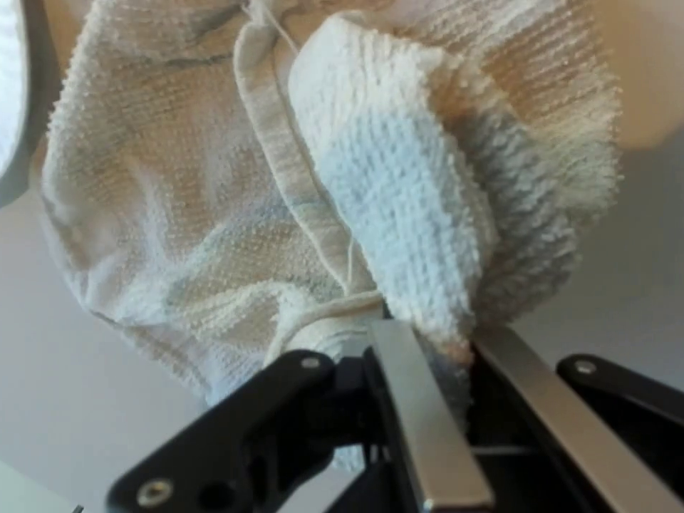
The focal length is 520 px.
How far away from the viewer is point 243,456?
0.088 meters

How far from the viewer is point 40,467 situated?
16.82 inches

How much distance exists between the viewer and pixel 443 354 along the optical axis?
0.412 feet

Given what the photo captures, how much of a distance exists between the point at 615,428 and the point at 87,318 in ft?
1.001

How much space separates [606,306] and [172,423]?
0.284 m

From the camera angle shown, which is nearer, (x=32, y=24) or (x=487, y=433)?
(x=487, y=433)

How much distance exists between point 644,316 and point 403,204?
0.184 metres

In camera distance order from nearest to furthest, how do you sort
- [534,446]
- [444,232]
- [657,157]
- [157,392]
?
[534,446]
[444,232]
[657,157]
[157,392]

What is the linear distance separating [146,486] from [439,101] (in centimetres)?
9.7

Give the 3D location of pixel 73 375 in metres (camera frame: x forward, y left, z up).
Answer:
(0.357, 0.187, -0.083)

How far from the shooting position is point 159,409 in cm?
35.8

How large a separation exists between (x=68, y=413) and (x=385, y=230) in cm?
35.3

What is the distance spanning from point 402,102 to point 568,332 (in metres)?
0.187

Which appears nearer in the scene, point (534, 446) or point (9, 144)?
point (534, 446)

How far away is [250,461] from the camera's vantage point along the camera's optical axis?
0.299 ft

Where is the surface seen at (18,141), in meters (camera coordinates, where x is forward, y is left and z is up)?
(0.246, 0.155, 0.055)

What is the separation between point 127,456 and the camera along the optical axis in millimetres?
395

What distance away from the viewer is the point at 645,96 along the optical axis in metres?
0.207

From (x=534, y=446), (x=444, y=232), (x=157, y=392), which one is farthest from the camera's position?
(x=157, y=392)

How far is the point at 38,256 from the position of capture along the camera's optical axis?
308 millimetres

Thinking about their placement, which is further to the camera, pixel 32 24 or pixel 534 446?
pixel 32 24

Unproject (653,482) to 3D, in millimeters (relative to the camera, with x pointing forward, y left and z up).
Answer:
(78, -46, -33)

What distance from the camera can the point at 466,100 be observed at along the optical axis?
0.121m
